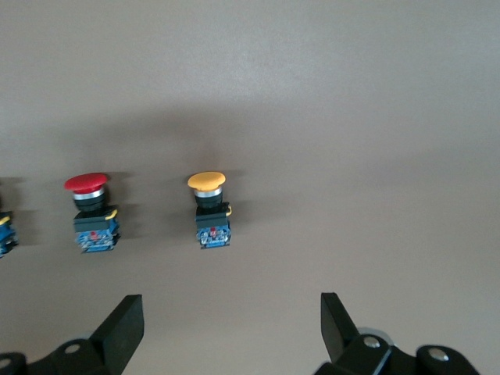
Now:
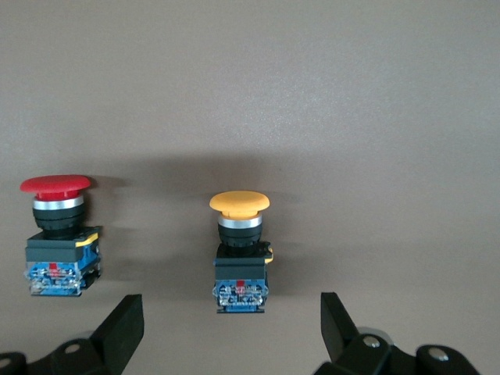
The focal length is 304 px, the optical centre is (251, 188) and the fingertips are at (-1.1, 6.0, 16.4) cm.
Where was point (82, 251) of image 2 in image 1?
[109, 222]
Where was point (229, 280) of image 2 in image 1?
[206, 228]
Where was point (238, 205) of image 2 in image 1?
[206, 183]
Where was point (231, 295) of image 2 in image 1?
[208, 237]
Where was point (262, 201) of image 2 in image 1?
[221, 179]
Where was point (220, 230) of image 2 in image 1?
[196, 199]
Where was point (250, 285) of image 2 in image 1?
[219, 229]
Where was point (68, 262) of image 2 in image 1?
[102, 230]
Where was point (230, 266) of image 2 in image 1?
[205, 219]
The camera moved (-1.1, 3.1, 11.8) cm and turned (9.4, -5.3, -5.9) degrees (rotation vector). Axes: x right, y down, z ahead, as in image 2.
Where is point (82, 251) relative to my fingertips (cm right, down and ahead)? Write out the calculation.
Same point in image 1: (109, 222)
Lens distortion: small
Without the rotation = (109, 222) rotated by (-9.4, 5.3, 5.9) degrees = (133, 258)
Shift in x = 133 - 82 = 51 px
Pixels from centre = 133 - 251 = -118 px
Depth = (focal length * move right - pixels from centre * move ahead) / shift = (304 * (-1.1) - (-118) * 11.8) / 51 = (-334.4 - (-1392.4)) / 51 = 1058 / 51 = 20.7 cm
Right of the camera ~ -11.6 cm
Down from the camera ~ 4.4 cm
From the fingertips = (right, down, depth) - fingertips = (-11.6, 4.4, 20.7) - (-1.1, 6.0, 16.4) = (-10.5, -1.6, 4.3) cm
Would closing now pinch that exact spot? no
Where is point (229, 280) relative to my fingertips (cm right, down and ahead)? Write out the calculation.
Same point in image 1: (206, 228)
Lens distortion: small
Without the rotation = (206, 228) rotated by (-9.4, 5.3, 5.9) degrees = (227, 276)
Shift in y = 276 - 280 = -4 px, too small to triangulate
Depth by eye ~ 19.8 cm
Right of the camera = (x - centre x) * depth / focal length = (229 - 251) * 19.8 / 304 = -1.4 cm
Down from the camera = (y - centre y) * depth / focal length = (280 - 188) * 19.8 / 304 = 6.0 cm
From the fingertips = (right, down, depth) - fingertips = (-1.4, 6.0, 19.8) - (-1.1, 6.0, 16.4) = (-0.3, 0.0, 3.4) cm
Would closing now pinch that exact spot? no
